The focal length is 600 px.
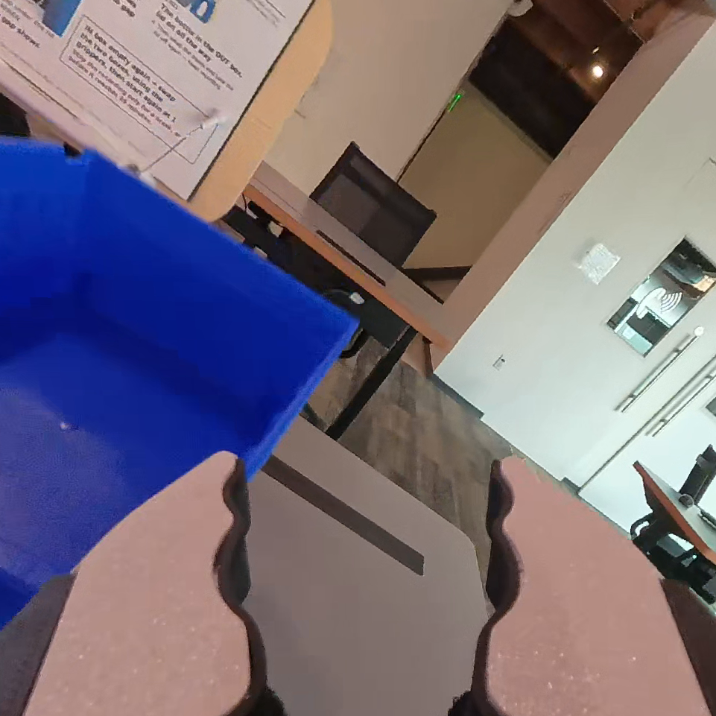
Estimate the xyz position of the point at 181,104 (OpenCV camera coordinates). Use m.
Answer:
(-0.152, -0.201, 0.585)

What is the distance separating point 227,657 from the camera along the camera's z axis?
0.071m

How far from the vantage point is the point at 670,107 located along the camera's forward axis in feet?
14.674

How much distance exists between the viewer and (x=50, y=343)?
399 mm

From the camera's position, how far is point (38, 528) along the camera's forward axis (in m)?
0.265

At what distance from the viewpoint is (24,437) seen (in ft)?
1.029

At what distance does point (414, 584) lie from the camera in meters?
0.600

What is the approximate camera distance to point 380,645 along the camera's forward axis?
0.473m

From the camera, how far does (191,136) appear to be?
0.586 meters

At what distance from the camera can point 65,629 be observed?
75 millimetres

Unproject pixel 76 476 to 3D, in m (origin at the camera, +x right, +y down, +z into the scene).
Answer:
(-0.147, 0.066, 0.307)
